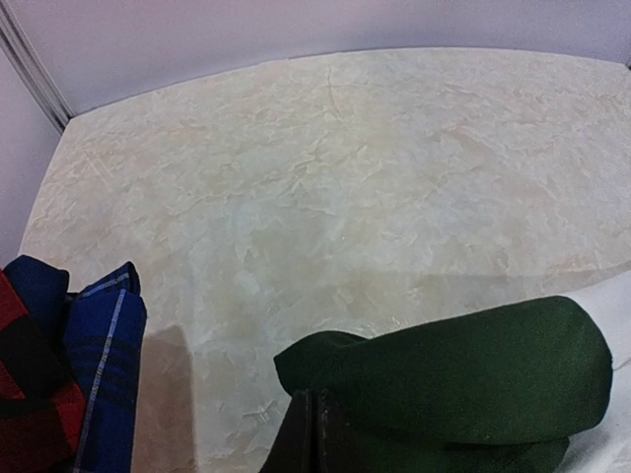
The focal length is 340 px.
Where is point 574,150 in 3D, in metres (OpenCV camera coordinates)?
(0.324, -0.101, 0.322)

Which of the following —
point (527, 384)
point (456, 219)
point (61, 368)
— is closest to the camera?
point (61, 368)

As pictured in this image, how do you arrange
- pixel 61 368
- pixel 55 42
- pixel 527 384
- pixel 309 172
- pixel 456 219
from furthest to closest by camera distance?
pixel 55 42, pixel 309 172, pixel 456 219, pixel 527 384, pixel 61 368

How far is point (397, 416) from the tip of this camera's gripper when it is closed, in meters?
0.11

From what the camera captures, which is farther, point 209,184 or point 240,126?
point 240,126

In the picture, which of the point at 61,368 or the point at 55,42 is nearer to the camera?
the point at 61,368

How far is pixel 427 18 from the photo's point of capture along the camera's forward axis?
42.3 centimetres

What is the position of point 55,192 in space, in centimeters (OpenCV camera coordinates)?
(-34.2, -5.2, 35.5)

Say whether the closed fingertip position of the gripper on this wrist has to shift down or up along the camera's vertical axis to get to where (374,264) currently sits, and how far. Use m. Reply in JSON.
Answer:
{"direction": "up", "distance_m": 0.026}

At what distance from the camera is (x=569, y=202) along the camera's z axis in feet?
0.93

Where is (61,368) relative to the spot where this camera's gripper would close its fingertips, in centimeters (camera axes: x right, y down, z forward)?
(-11.6, 1.0, 2.3)

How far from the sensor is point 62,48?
365 mm

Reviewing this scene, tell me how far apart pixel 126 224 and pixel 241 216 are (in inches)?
5.04

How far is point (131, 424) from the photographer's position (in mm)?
128

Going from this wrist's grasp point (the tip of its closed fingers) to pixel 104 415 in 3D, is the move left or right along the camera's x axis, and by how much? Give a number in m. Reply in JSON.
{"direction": "left", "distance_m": 0.094}

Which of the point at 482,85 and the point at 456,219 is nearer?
the point at 456,219

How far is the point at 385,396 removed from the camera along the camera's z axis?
0.18 metres

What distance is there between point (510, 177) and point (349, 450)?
329 millimetres

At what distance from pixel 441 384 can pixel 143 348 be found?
229 mm

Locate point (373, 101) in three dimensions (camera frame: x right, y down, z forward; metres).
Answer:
(0.072, -0.157, 0.379)

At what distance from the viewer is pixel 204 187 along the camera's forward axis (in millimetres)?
328

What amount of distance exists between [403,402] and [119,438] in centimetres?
15.4

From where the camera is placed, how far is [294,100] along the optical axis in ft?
1.28

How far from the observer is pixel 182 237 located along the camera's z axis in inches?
11.77

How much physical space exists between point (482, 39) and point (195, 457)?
66.6cm

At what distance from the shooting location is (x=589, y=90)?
0.39 metres

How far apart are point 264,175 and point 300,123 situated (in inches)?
3.28
